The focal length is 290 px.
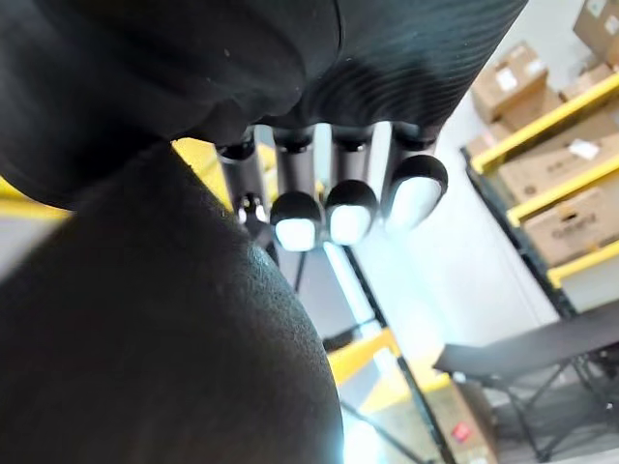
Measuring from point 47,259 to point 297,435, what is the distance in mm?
65

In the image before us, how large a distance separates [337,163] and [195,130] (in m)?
0.066

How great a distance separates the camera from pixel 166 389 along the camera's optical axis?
5.1cm

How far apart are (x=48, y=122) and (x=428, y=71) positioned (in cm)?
8.8

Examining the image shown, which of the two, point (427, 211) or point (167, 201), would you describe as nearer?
point (167, 201)

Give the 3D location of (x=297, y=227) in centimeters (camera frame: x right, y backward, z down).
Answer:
(-0.2, -11.6, -0.6)

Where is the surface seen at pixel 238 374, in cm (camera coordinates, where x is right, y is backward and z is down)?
(-1.3, -6.2, 2.8)

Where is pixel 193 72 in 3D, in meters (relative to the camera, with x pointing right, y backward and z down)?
(-0.017, -0.047, -0.027)

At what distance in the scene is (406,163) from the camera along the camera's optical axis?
10.4cm

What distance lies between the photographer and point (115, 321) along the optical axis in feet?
0.168

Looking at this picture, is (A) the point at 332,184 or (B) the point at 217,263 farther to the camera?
(A) the point at 332,184

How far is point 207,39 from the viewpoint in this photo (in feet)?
0.161

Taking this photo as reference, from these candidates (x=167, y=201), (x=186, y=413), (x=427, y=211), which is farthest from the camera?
(x=427, y=211)

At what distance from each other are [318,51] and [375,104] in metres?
0.029

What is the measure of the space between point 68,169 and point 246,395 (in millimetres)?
56

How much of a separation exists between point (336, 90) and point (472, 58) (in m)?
0.033

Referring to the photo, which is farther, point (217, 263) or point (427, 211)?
point (427, 211)

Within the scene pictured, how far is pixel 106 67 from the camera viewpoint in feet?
0.157

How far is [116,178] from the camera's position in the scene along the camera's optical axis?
0.064 m

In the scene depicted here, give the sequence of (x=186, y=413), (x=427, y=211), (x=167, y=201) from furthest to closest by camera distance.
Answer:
1. (x=427, y=211)
2. (x=167, y=201)
3. (x=186, y=413)

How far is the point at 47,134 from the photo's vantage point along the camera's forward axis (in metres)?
0.060

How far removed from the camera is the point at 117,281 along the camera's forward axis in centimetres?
5.5

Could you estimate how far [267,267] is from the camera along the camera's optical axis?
87 millimetres
